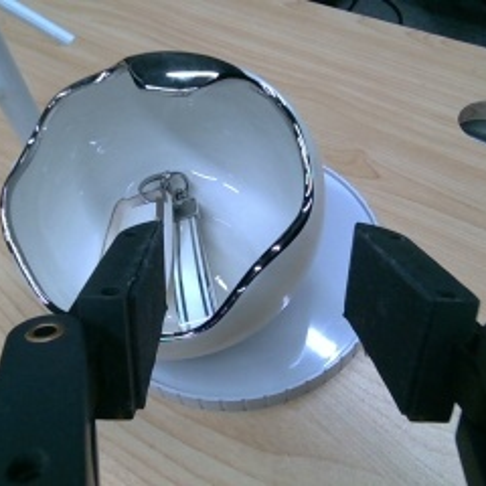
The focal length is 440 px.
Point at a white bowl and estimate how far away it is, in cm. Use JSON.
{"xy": [173, 116], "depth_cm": 22.7}
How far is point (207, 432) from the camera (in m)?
0.21
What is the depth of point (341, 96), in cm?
33.7
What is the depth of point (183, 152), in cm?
24.4
